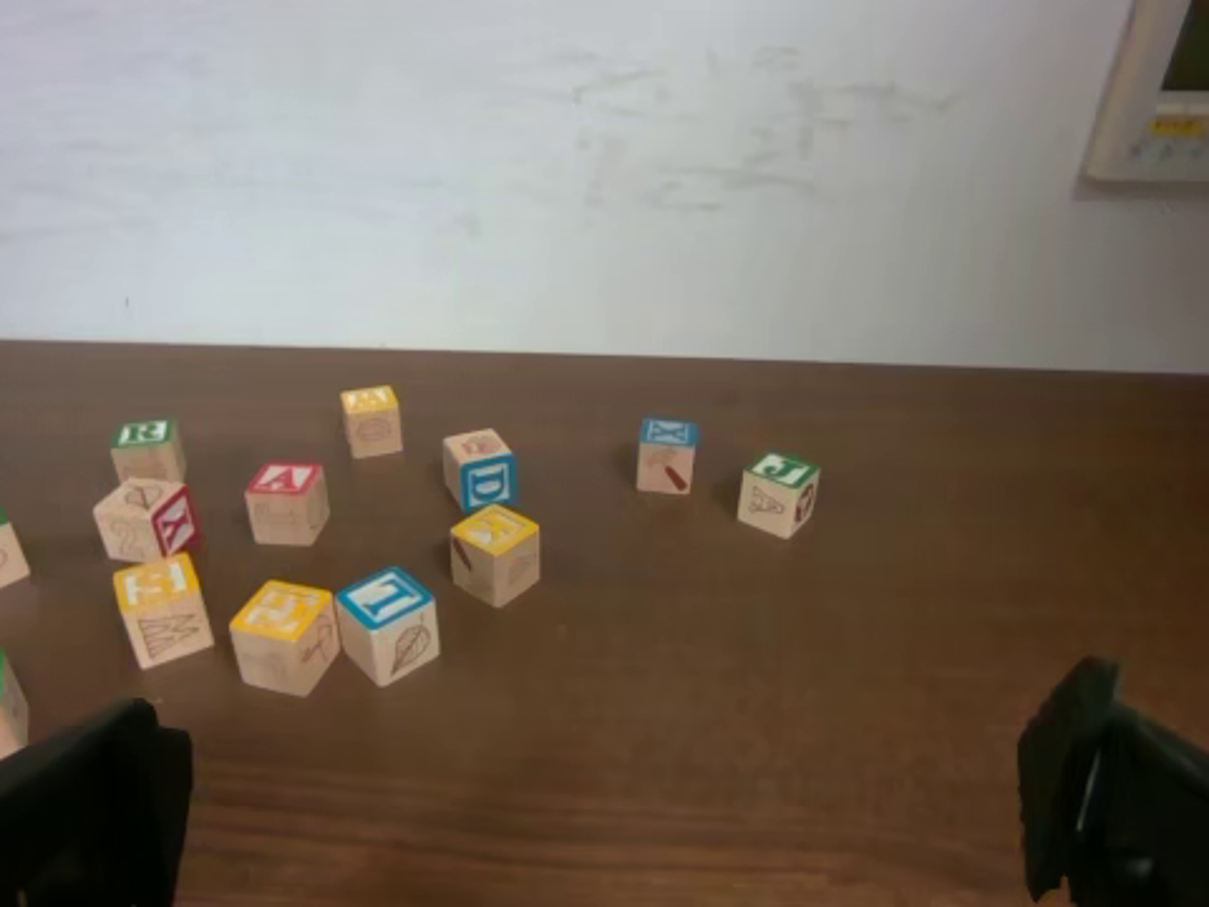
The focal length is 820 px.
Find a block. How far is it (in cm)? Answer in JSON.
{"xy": [384, 605], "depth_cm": 33.0}
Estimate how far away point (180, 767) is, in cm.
9.5
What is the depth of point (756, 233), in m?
0.593
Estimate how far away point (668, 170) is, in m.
0.571
